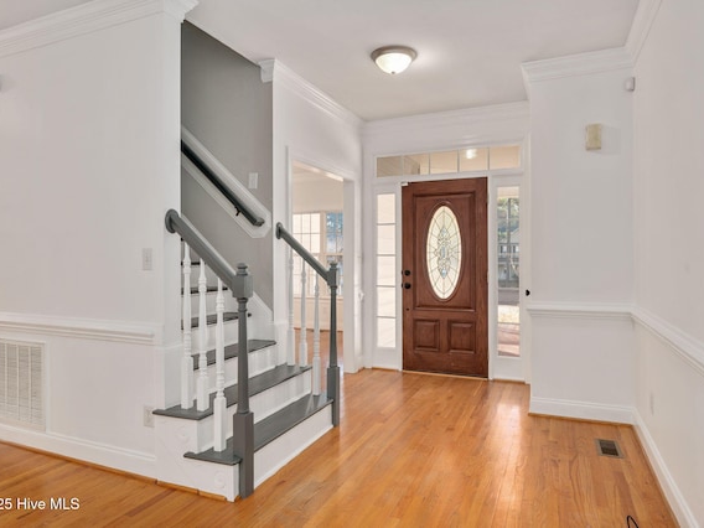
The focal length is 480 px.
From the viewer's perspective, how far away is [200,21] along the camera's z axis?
10.2 ft

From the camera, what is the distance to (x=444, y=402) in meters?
4.14

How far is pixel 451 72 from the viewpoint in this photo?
3.94 meters

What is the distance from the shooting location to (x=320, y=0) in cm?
284

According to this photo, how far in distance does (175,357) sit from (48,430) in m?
1.09

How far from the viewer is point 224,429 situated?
2.54m

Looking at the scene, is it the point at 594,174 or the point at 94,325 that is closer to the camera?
the point at 94,325

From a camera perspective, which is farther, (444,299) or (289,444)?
(444,299)

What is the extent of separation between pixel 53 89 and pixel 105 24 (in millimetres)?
556

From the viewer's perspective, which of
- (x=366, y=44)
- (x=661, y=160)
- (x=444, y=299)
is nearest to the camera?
(x=661, y=160)

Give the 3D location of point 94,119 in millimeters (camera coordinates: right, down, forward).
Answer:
(-1521, -855, 2875)

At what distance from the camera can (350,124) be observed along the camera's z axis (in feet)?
16.6

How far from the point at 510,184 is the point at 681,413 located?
296 cm

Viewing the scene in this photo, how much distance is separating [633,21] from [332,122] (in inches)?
103

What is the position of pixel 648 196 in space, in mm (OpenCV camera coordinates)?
(1870, -425, 2974)

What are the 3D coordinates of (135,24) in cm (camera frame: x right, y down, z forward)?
(-122, -136, 274)

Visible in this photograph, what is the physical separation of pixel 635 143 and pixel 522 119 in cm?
144

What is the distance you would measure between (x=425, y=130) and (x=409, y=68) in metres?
1.27

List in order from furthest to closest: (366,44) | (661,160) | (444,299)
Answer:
1. (444,299)
2. (366,44)
3. (661,160)

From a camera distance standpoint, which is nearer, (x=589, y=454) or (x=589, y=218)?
(x=589, y=454)

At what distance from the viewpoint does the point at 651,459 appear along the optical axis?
283 centimetres

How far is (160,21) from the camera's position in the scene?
267cm

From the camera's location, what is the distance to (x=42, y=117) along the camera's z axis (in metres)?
3.06
